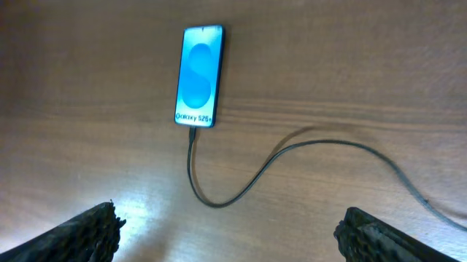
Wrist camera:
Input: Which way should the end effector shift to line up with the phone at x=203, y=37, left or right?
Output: left
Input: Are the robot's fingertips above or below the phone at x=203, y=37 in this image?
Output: below
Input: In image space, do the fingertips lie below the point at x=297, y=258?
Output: no
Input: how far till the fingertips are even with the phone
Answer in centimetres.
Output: roughly 32.9 cm
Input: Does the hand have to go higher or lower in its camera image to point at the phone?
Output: up
